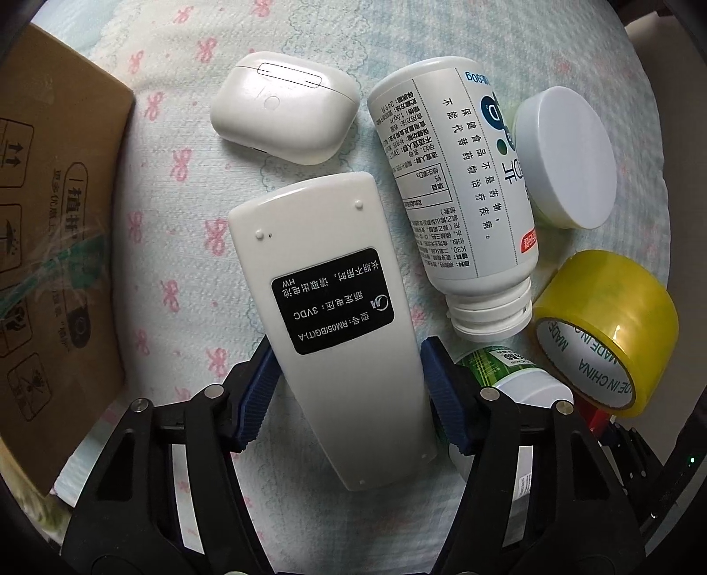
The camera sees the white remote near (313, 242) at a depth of 86 millimetres.
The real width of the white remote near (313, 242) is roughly 50 millimetres.
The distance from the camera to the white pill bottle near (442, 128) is 78 millimetres.
